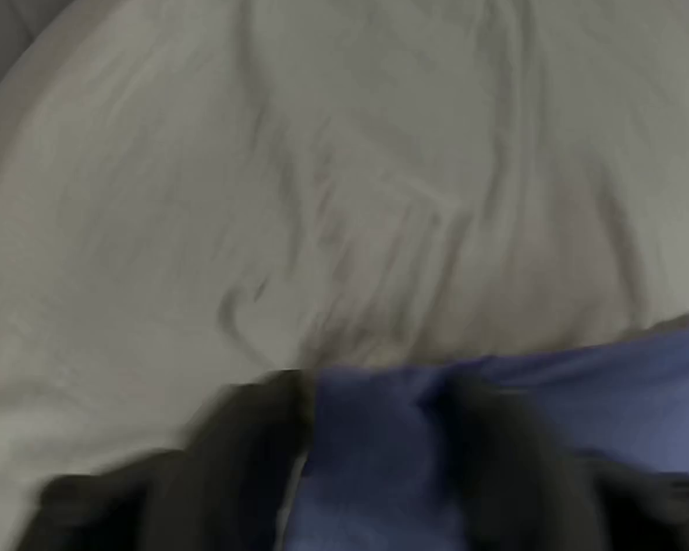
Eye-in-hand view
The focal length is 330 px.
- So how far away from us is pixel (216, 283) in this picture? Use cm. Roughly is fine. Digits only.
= 12
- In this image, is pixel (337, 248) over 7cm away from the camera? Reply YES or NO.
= YES.
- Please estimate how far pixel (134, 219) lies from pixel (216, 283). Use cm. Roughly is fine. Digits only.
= 5
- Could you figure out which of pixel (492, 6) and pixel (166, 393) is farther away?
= pixel (492, 6)
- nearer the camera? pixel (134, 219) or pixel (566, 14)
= pixel (134, 219)
